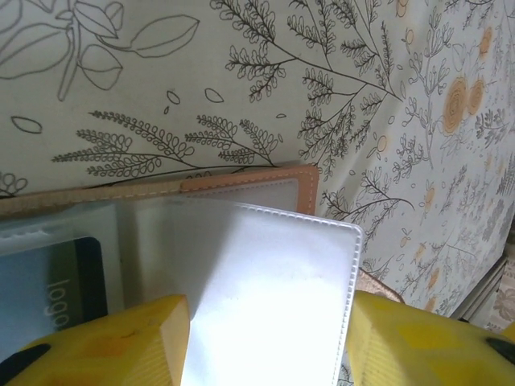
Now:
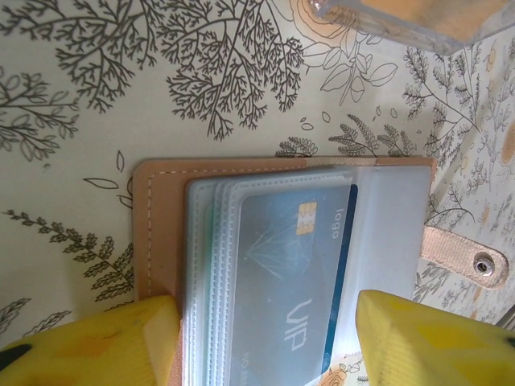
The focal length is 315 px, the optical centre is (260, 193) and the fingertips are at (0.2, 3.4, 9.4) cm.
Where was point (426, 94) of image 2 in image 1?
[283, 59]
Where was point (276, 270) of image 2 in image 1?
out of view
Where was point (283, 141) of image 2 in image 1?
out of view
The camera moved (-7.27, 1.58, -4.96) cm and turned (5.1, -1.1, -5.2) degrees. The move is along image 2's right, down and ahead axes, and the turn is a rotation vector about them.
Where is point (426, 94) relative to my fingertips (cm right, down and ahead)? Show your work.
Match in image 1: (283, 59)
Lens distortion: small
With the camera's turn undone = (283, 59) rotated by (-5.1, 1.1, 5.2) degrees = (299, 94)
Disparity in x = 299 − 426 = -127 px
Pixels from centre = 299 − 260 = 39 px
Depth = (focal length × move right − pixels from centre × move ahead) ÷ disparity = (315 × (-7.27) − 39 × (-4.96)) ÷ (-127) = (-2290.05 − (-193.44)) ÷ (-127) = -2096.61 ÷ (-127) = 16.5 cm
Right of the camera ≈ 8.8 cm
Down from the camera ≈ -5.3 cm
Offset = (right, down, depth) − fingertips = (8.8, -5.3, 16.5) − (0.2, 3.4, 9.4) = (8.6, -8.7, 7.1) cm
If I closed now, would that point be between the fingertips? no
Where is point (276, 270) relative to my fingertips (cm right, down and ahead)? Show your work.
Match in image 1: out of view, so can't triangulate
Depth ≈ 10.3 cm
Right of the camera = (x − centre x) × depth ÷ focal length = (276 − 260) × 10.3 ÷ 315 = 0.5 cm
Down from the camera = (y − centre y) × depth ÷ focal length = (270 − 193) × 10.3 ÷ 315 = 2.5 cm
Offset = (right, down, depth) − fingertips = (0.5, 2.5, 10.3) − (0.2, 3.4, 9.4) = (0.3, -0.9, 0.9) cm
If I closed now, would that point be between the fingertips? maybe
